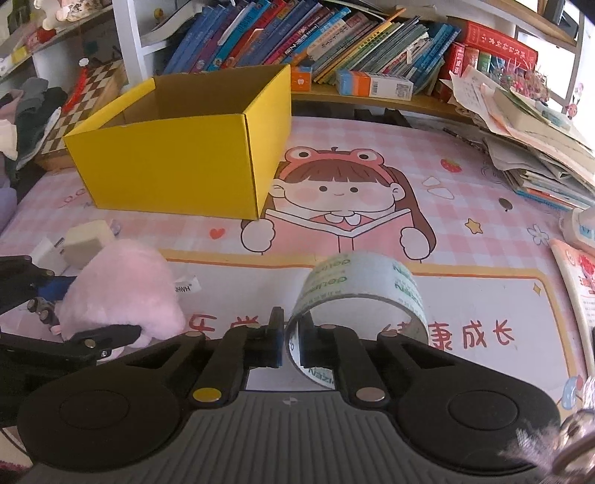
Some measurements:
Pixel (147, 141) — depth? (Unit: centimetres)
Its depth is about 23 cm.
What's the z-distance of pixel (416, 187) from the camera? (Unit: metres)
Its depth is about 0.33 m.
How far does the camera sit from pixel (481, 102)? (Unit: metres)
Around 0.33 m.
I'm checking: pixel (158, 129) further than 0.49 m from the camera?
No.
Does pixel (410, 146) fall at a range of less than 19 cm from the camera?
No.
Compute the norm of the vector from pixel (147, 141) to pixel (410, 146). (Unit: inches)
Just about 15 in.
